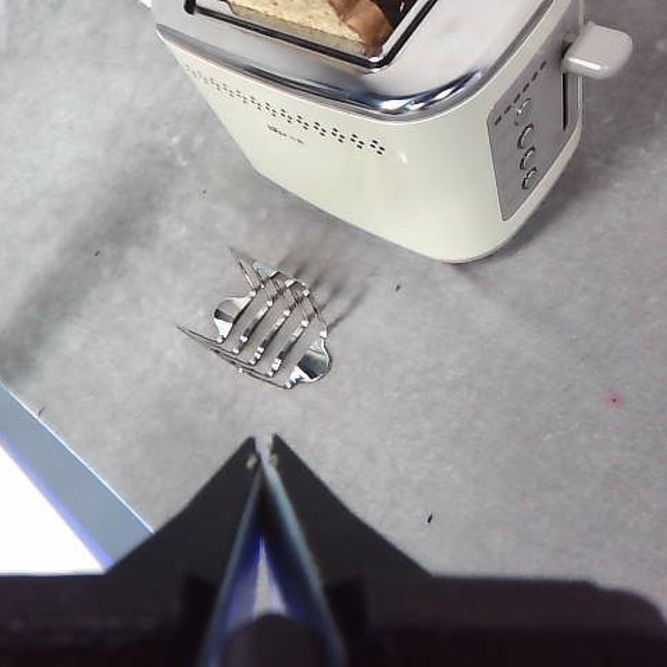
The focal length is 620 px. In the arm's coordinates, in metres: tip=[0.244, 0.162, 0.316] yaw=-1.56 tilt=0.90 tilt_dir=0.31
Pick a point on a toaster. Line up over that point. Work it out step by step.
Toaster: pixel (430, 138)
Spot straight below the gripper: (440, 601)
Gap right in the picture ≈ 0.037 m
Gap up in the picture ≈ 0.202 m
Picture right, in the arm's axes = (cos(yaw), sin(yaw)) = (cos(-1.56), sin(-1.56)) = (0.011, -1.000)
Picture up, in the arm's axes = (-sin(yaw), cos(yaw)) = (1.000, 0.011)
Move = gap right · picture right + gap up · picture up = 0.037 · (0.011, -1.000) + 0.202 · (1.000, 0.011) = (0.202, -0.035) m
Goal = tip + move = (0.244, 0.162) + (0.202, -0.035) = (0.446, 0.127) m
Distance to move = √(0.202² + (-0.035)²) = 0.205 m
Lined up to begin with (within 0.02 m)? 0.205 ≥ 0.02, so no
